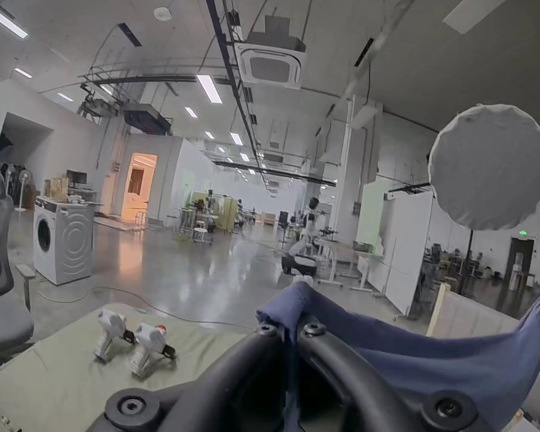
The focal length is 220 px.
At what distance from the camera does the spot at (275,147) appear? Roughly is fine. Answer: 798 cm
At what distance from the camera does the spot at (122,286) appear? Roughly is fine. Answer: 224 cm
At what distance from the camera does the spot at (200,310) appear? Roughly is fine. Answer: 222 cm
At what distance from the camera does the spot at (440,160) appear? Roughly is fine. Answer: 100 cm
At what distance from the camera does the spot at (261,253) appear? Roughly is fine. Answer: 577 cm
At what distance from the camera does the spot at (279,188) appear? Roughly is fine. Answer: 748 cm
